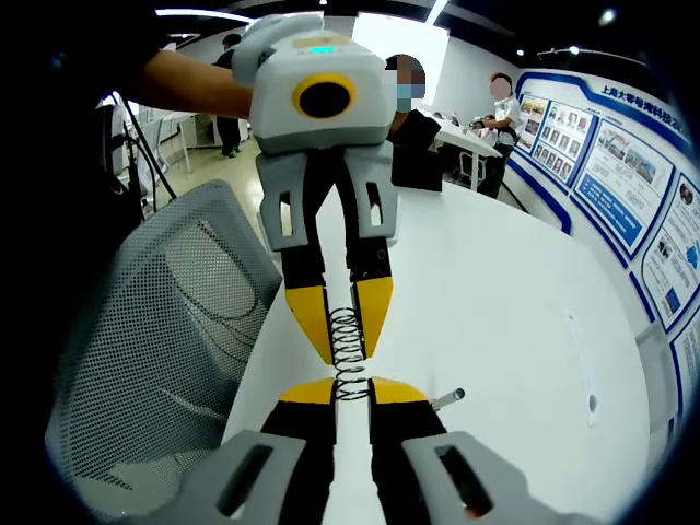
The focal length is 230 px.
the spot at pixel (292, 292) z-depth: 4.9 in.
depth offset the spot at pixel (200, 153) relative to the spot at pixel (170, 373): 97.6 in.
nearer to lens (the spot at pixel (295, 327) / the spot at pixel (357, 171)): The spot at pixel (357, 171).
farther one between the spot at pixel (347, 156) and the spot at pixel (358, 79): The spot at pixel (347, 156).
the spot at pixel (170, 373) distance from the spot at pixel (347, 156): 10.3 in.
